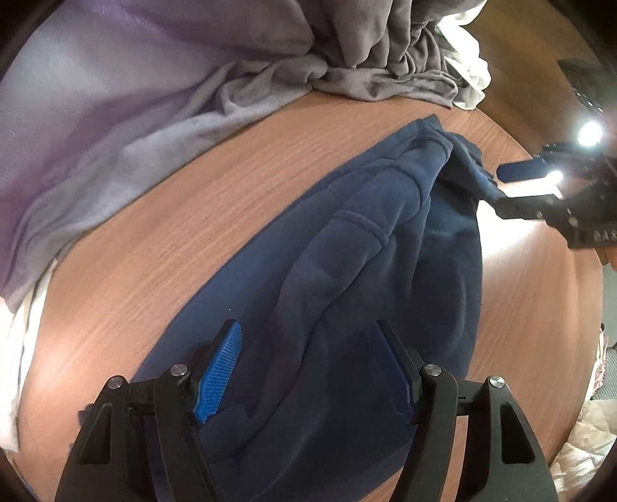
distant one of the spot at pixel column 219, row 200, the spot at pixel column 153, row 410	spot at pixel column 219, row 200
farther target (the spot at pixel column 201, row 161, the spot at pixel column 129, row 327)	spot at pixel column 201, row 161
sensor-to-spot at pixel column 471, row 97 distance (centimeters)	26.1
